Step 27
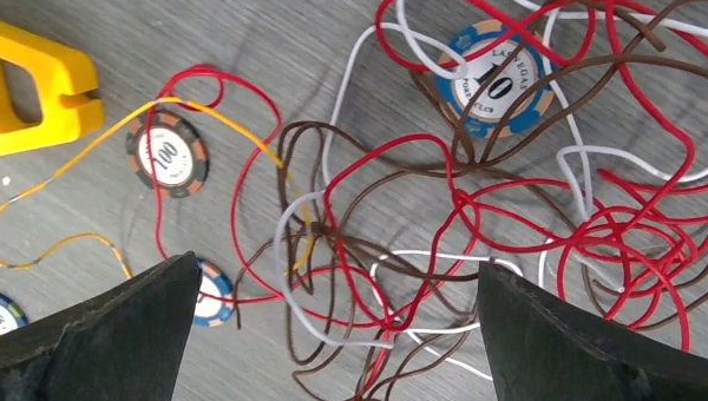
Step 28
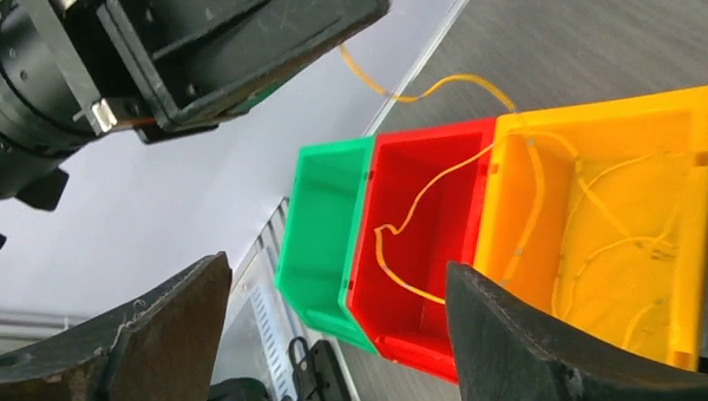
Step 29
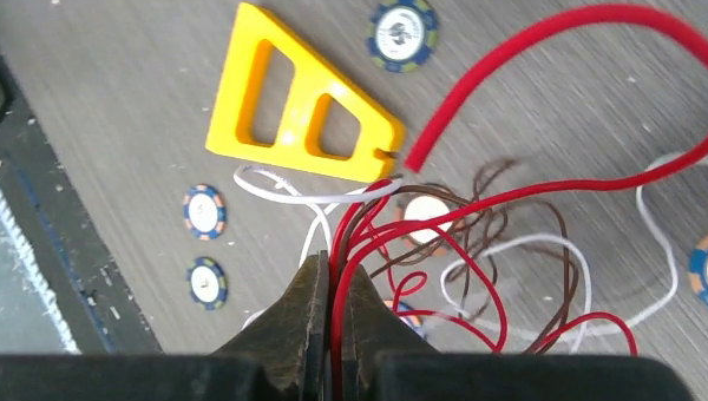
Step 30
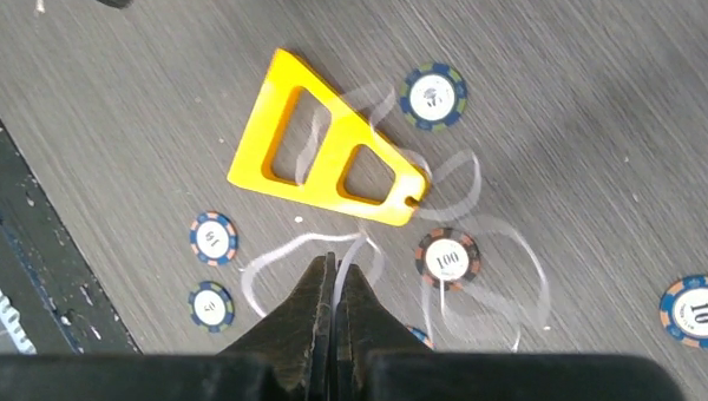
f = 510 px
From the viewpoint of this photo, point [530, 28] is 29.0 centimetres away.
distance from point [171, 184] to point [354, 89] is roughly 16.2 centimetres
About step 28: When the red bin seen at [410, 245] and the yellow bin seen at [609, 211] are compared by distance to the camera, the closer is the yellow bin.
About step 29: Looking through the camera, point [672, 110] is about 21.7 centimetres away.
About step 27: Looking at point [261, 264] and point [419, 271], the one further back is point [261, 264].
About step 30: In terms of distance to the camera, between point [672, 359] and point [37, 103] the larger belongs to point [37, 103].
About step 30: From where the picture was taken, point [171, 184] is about 38.6 centimetres away.
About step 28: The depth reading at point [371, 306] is 40.6 centimetres.
